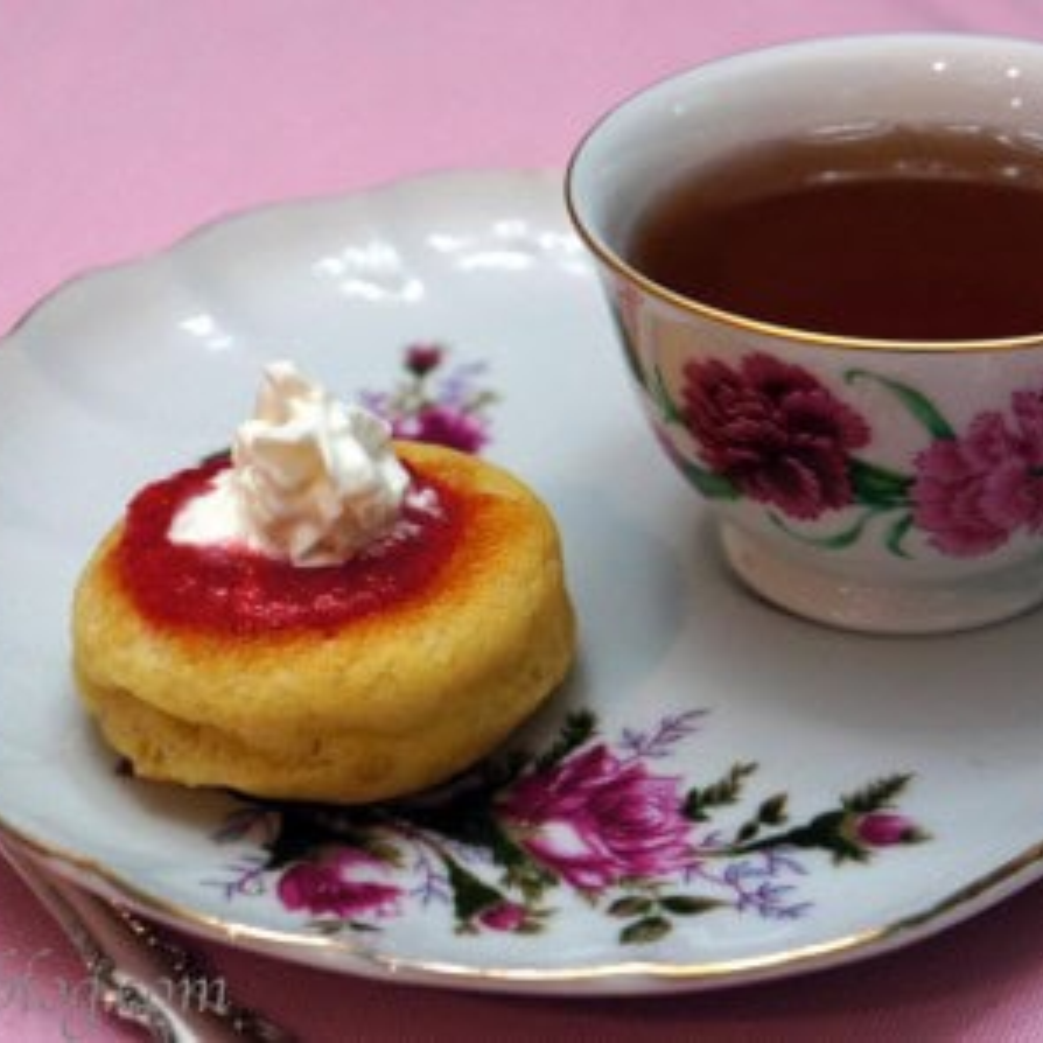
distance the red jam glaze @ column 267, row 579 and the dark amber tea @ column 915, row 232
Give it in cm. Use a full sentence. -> In the real scene, the red jam glaze @ column 267, row 579 and the dark amber tea @ column 915, row 232 are separated by 11.1 cm, point to point.
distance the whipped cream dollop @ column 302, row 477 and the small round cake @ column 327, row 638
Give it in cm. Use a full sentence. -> In the real scene, the whipped cream dollop @ column 302, row 477 and the small round cake @ column 327, row 638 are separated by 2.3 cm, point to point.
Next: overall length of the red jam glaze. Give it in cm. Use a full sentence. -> Tip to tip, the red jam glaze measures about 4.4 cm.
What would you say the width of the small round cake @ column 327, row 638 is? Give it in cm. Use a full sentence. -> Measured across, the small round cake @ column 327, row 638 comes to 6.5 cm.
